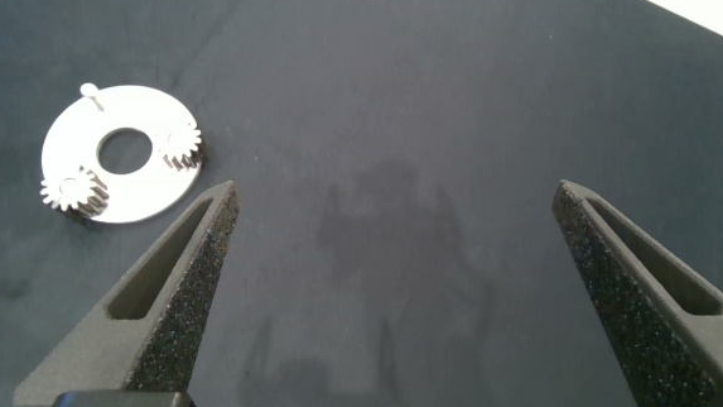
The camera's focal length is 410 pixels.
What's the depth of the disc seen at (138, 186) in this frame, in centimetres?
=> It's roughly 36.9 cm from the lens.
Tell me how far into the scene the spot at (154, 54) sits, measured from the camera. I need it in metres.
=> Approximately 0.424 m.
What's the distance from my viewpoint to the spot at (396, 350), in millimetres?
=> I'd say 361 mm.
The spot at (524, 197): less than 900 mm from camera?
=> yep
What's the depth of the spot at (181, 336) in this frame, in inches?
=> I'd estimate 3.3 in.
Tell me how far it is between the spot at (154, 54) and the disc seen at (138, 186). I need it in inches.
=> They're about 5.9 in apart.
